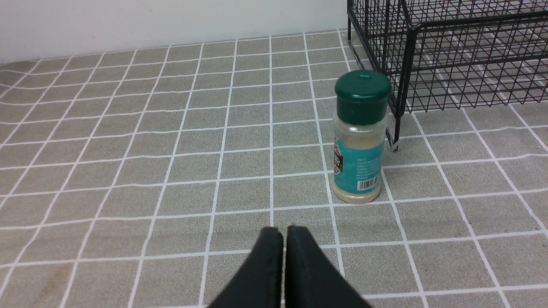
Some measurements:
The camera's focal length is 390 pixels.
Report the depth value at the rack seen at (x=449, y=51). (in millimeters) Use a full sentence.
The depth of the rack seen at (x=449, y=51) is 467 mm.
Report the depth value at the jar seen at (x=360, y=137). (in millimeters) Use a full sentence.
The depth of the jar seen at (x=360, y=137) is 269 mm.
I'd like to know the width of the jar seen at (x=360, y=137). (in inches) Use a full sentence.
In reality, the jar seen at (x=360, y=137) is 1.4 in wide.
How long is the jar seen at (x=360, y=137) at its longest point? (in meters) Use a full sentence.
Based on the photo, the length of the jar seen at (x=360, y=137) is estimated at 0.106 m.
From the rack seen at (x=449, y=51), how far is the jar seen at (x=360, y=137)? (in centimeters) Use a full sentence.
The segment joining the rack seen at (x=449, y=51) and the jar seen at (x=360, y=137) has a length of 27.3 cm.
